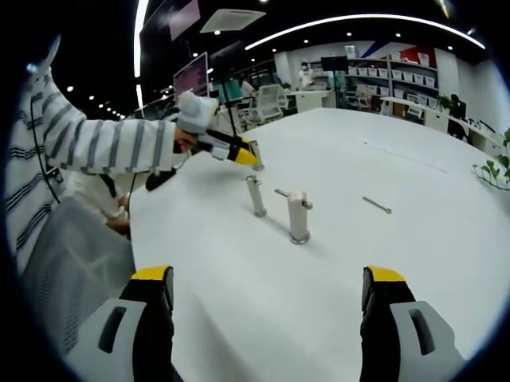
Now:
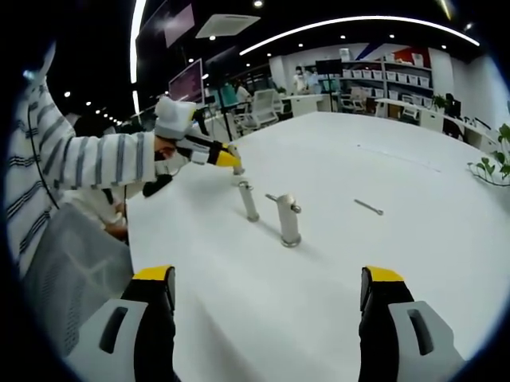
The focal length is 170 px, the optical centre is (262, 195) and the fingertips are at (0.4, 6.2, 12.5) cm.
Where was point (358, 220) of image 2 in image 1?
[365, 217]
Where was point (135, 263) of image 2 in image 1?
[136, 258]
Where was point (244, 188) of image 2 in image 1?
[252, 182]
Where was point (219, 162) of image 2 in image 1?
[239, 159]
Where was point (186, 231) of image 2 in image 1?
[190, 226]
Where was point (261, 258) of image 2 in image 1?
[269, 255]
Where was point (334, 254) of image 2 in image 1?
[342, 252]
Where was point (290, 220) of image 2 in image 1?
[300, 216]
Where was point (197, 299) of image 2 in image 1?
[195, 299]
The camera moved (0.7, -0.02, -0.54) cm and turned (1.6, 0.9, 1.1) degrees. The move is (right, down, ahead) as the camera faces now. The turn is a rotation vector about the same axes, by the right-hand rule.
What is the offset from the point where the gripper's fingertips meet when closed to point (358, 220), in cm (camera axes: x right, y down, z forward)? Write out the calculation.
Same point in image 1: (365, 217)
Lens distortion: too large to triangulate
Depth by eye ~ 20.8 cm
Right of the camera ~ 13.3 cm
Down from the camera ~ 3.5 cm
Offset = (right, down, depth) - fingertips = (13.3, 3.5, 20.8) - (0.4, 6.2, 12.5) = (12.9, -2.7, 8.3) cm
Between the fingers? no
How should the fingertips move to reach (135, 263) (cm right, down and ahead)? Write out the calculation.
Same point in image 1: (136, 258)
Lens distortion: too large to triangulate
Depth by eye ~ 21.1 cm
Right of the camera ~ -21.8 cm
Down from the camera ~ 11.6 cm
Offset = (right, down, depth) - fingertips = (-21.8, 11.6, 21.1) - (0.4, 6.2, 12.5) = (-22.2, 5.4, 8.6) cm
Between the fingers? no
